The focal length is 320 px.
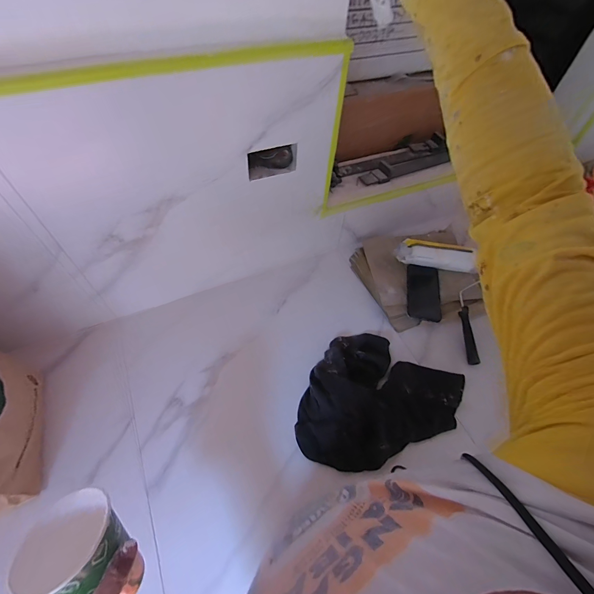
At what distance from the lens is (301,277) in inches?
36.04

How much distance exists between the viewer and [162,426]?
65.0 cm

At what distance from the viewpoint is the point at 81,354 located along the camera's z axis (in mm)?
707

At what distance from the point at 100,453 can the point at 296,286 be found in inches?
23.14

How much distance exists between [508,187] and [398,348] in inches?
21.45

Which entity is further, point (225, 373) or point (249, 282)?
point (249, 282)

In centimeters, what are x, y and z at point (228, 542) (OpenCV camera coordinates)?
(-11.8, 42.5, 54.9)

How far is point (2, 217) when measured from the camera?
50.8cm

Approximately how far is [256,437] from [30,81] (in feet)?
2.238

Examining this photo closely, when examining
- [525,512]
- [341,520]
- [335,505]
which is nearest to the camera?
[525,512]

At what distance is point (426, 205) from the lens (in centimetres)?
90.5

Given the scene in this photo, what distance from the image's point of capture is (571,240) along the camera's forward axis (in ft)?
0.766

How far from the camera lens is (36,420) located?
0.591m

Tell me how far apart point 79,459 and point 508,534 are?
27.84 inches

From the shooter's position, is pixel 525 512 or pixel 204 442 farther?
pixel 204 442

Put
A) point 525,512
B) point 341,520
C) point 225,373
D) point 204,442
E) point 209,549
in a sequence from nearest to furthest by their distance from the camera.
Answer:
point 525,512, point 341,520, point 209,549, point 204,442, point 225,373

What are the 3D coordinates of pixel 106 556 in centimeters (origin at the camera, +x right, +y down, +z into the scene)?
(-19.6, 26.8, 32.7)

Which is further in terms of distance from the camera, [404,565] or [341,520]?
[341,520]

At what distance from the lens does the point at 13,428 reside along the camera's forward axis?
0.524 m

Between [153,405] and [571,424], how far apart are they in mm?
701

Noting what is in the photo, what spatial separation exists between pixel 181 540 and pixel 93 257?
1.781ft

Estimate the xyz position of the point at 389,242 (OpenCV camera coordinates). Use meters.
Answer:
(0.276, -0.161, 0.941)

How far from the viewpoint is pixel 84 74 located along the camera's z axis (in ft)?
1.625
